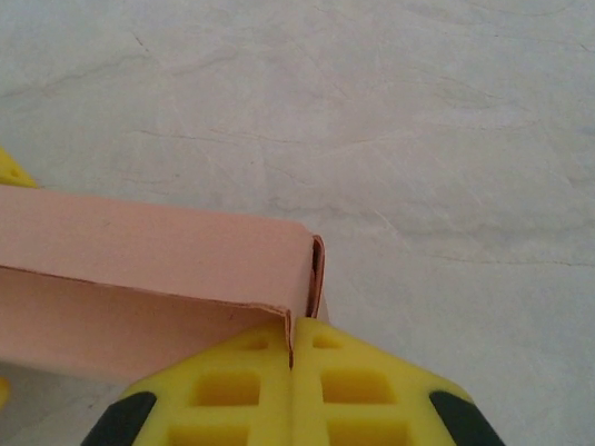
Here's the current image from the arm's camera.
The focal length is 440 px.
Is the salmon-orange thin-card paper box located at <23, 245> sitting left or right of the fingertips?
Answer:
left
